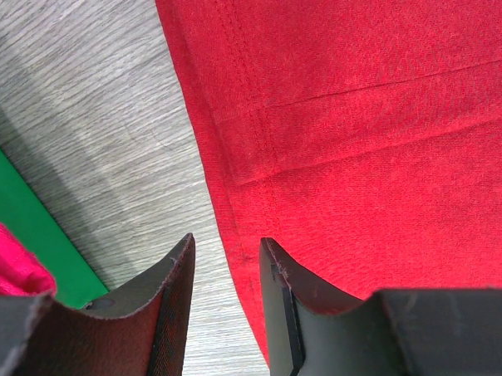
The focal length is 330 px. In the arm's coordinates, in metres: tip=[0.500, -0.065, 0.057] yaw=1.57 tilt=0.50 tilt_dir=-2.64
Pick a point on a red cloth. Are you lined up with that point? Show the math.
Red cloth: pixel (346, 115)
Spot straight below the gripper: (247, 206)
Offset right in the image ~ 0.045 m
Offset up in the image ~ 0.053 m
Image right, in the arm's axes = (cos(yaw), sin(yaw)) = (cos(1.57), sin(1.57)) = (0.001, 1.000)
Image up, in the arm's axes = (-sin(yaw), cos(yaw)) = (-1.000, 0.001)
Move = offset right * image right + offset up * image up = 0.045 * (0.001, 1.000) + 0.053 * (-1.000, 0.001) = (-0.053, 0.045) m
New position = tip + move = (0.500, -0.065) + (-0.053, 0.045) = (0.447, -0.020) m
Distance to move = sqrt((-0.053)**2 + 0.045**2) = 0.070 m
Lined up (within 0.02 m)? 0.070 >= 0.02, so no
